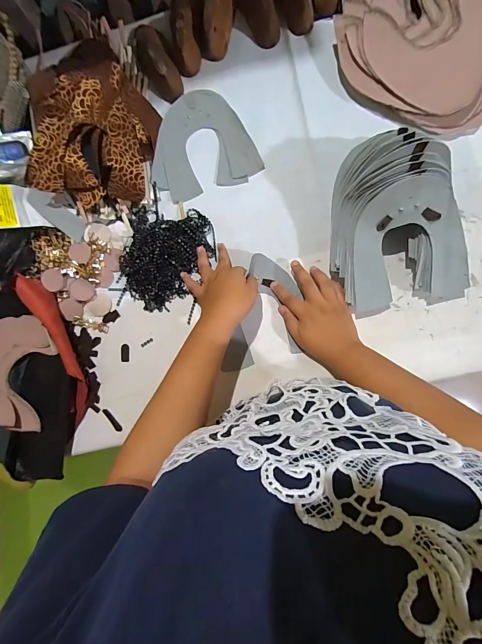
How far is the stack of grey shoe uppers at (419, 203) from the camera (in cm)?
40.0
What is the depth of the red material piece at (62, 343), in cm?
47.6
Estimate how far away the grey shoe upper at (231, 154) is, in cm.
50.0
